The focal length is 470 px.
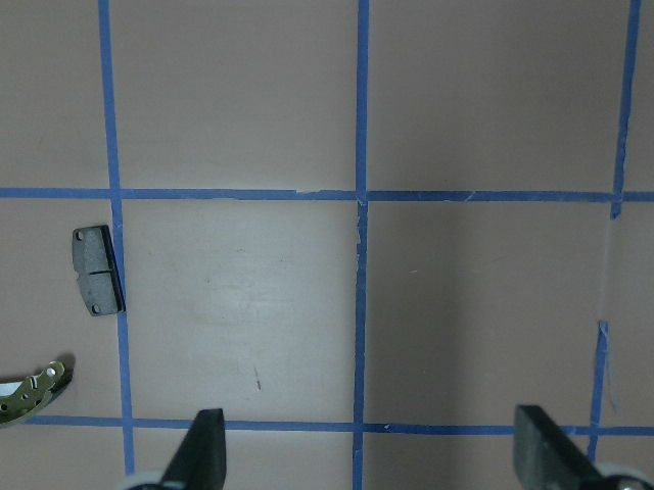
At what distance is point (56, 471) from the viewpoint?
1.647ft

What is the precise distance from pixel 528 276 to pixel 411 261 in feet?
0.378

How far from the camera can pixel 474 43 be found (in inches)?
17.02

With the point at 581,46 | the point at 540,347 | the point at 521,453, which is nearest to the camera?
the point at 521,453

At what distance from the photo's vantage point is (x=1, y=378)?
0.488 m

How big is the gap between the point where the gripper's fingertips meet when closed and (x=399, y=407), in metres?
0.346

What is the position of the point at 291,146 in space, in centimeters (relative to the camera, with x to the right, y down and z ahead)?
(-3.6, -9.5, 44.9)

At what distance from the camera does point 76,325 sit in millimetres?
478

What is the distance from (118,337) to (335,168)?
10.89 inches

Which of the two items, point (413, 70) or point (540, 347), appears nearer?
point (413, 70)

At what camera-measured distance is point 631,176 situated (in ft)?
1.464

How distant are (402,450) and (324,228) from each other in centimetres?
24.5

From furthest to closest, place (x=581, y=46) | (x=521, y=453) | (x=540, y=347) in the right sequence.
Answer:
1. (x=540, y=347)
2. (x=581, y=46)
3. (x=521, y=453)

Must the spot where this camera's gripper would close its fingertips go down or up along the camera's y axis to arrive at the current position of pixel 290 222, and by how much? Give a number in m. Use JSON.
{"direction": "up", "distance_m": 0.082}

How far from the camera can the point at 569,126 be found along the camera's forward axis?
0.441m

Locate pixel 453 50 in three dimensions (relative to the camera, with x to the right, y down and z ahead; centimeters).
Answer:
(11.3, -18.0, 43.4)

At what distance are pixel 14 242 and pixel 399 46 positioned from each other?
0.417m

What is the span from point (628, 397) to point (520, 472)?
0.427m

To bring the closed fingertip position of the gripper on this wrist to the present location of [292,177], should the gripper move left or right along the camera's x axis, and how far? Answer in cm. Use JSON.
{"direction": "left", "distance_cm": 4.8}

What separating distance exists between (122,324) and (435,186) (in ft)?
1.113

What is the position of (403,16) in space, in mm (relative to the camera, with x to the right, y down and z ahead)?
(67, -209, 430)

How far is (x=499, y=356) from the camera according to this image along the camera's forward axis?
1.556ft

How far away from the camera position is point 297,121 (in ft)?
1.461

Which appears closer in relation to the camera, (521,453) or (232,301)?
(521,453)

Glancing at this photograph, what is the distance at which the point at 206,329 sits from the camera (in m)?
0.476

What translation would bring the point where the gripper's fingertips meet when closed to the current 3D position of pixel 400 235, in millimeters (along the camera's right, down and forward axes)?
(56, -69, 299)
